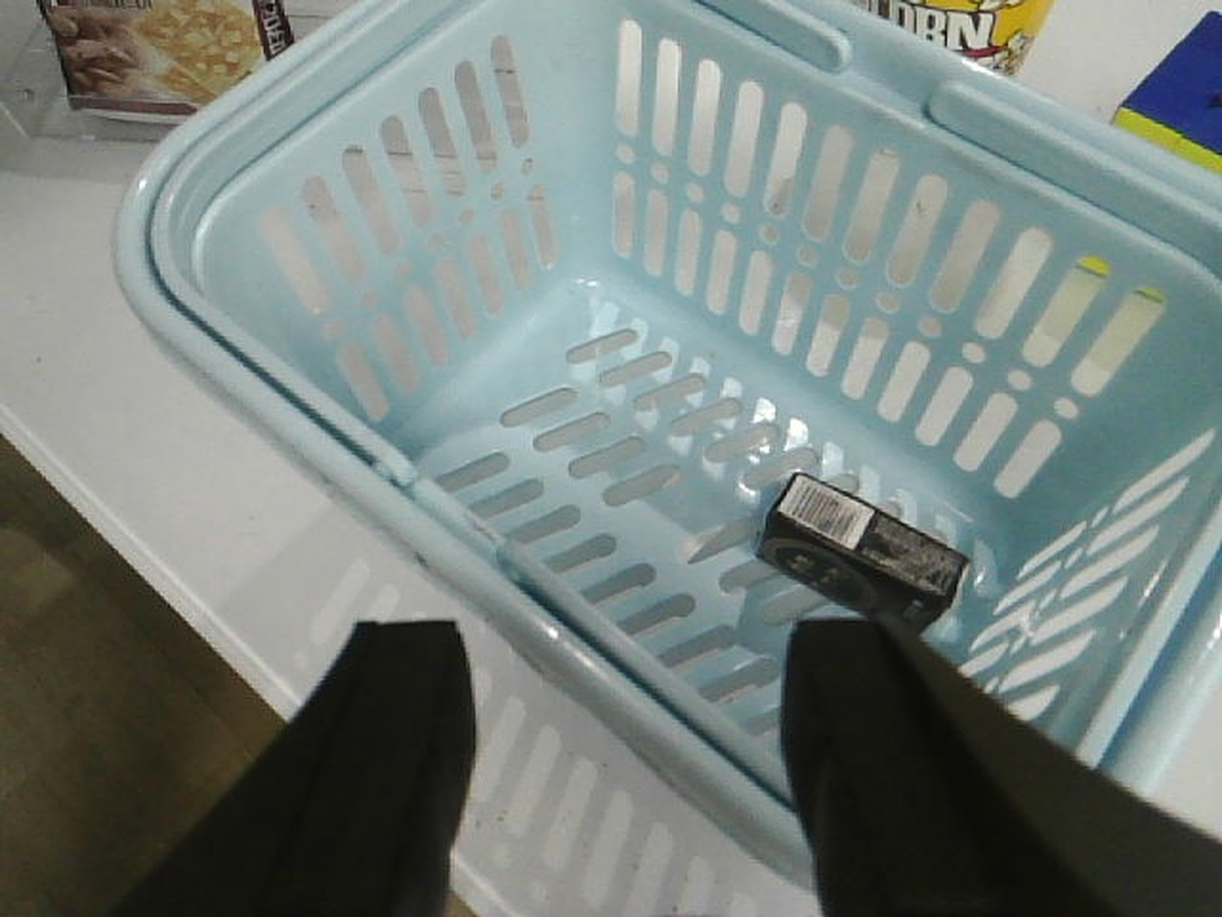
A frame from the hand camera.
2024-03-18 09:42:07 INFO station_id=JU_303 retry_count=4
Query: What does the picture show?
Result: A light blue plastic basket with a small black box inside sits on a white surface, with colourful packages behind it and two dark gripper fingers in front.
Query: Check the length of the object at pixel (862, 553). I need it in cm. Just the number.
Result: 7.3
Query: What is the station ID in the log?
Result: The station ID is JU_303.
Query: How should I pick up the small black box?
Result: Grip its sides gently, without crushing it.
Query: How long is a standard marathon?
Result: A standard marathon is 42.195 kilometres long.
